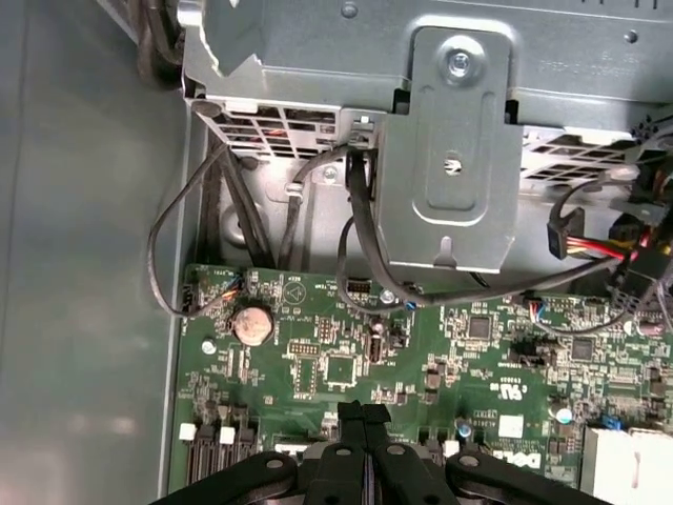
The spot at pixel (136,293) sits 18 centimetres from the camera.
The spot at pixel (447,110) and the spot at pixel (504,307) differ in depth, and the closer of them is the spot at pixel (447,110).
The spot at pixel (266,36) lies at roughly 14 centimetres from the camera.
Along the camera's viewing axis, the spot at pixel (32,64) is 11 centimetres out.
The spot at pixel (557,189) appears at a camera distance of 24 centimetres.
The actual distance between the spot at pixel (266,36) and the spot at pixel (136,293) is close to 12 centimetres.
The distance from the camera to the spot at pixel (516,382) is 23 centimetres.
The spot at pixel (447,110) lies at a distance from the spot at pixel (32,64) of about 12 centimetres.
